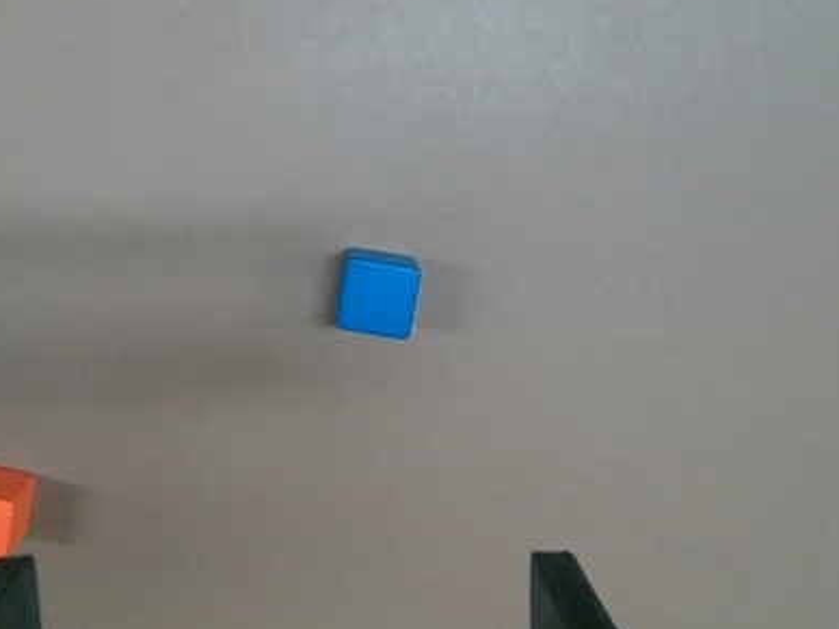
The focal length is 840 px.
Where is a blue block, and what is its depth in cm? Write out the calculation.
Position in the image: (381, 290)
Edges: (374, 333), (385, 254)
Apparent size = sqrt((385 - 374)^2 + (333 - 254)^2) = 80 px
True size: about 5.4 cm
Distance = focal length * true size / apparent size = 840 * 5.4 / 80 = 56.7 cm
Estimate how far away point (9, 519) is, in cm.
58.9
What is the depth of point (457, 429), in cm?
62.8
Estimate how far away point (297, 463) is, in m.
0.633
